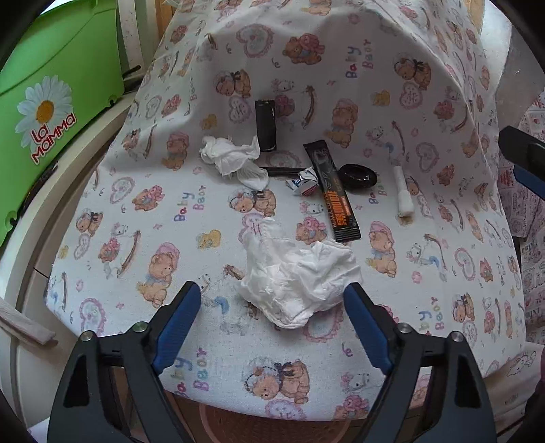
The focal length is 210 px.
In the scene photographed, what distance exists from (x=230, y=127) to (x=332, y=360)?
0.209 meters

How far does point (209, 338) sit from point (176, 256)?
0.204 feet

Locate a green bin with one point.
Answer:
(58,85)

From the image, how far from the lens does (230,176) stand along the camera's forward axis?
0.180 meters

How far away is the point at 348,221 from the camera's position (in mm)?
151

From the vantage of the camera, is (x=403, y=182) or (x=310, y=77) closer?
(x=310, y=77)

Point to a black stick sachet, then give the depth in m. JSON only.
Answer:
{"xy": [336, 191], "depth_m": 0.160}

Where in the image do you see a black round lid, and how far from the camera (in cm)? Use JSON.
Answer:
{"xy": [358, 176], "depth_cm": 17.4}

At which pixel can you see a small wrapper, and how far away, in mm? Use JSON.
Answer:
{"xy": [303, 181], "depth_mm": 162}

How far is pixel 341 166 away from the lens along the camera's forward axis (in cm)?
18.4

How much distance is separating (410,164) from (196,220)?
21.6 cm

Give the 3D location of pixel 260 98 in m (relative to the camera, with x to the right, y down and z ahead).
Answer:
(-0.009, -0.115, 0.162)

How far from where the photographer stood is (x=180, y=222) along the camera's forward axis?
154mm

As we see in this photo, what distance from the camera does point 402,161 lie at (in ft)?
0.578

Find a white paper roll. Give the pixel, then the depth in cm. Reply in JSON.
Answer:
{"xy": [404, 194], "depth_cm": 16.5}

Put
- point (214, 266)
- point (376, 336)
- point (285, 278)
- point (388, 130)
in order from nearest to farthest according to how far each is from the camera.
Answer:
point (376, 336)
point (285, 278)
point (214, 266)
point (388, 130)

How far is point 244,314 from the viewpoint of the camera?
0.119 m

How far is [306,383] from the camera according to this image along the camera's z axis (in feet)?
0.312

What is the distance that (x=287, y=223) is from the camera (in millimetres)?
156

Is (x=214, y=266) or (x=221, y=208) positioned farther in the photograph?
(x=221, y=208)

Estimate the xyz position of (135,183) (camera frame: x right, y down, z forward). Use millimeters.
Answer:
(-138, -45, 177)

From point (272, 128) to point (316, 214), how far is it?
0.085 metres

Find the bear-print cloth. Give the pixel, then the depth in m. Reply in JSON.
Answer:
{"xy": [143, 211], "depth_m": 0.159}
